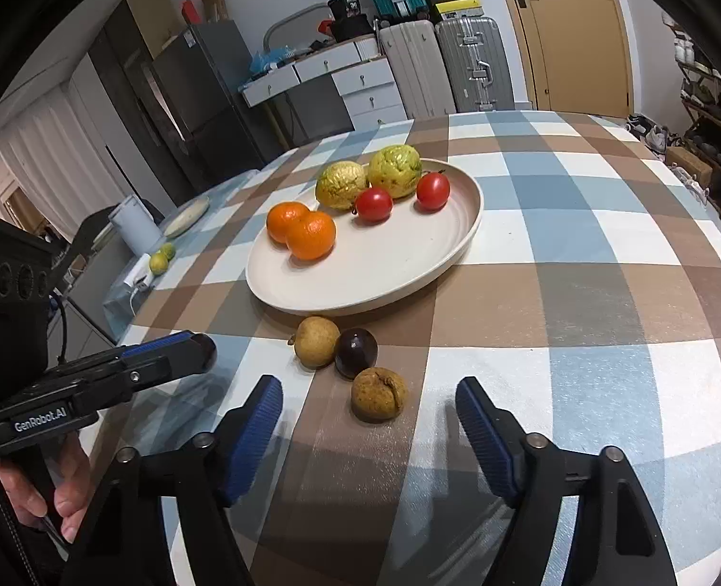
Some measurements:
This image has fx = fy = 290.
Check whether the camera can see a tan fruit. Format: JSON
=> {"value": true}
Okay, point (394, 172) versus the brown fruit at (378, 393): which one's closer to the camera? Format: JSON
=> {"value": "brown fruit at (378, 393)"}
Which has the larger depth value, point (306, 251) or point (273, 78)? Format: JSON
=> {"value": "point (273, 78)"}
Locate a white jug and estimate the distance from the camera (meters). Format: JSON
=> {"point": [132, 225], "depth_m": 0.863}
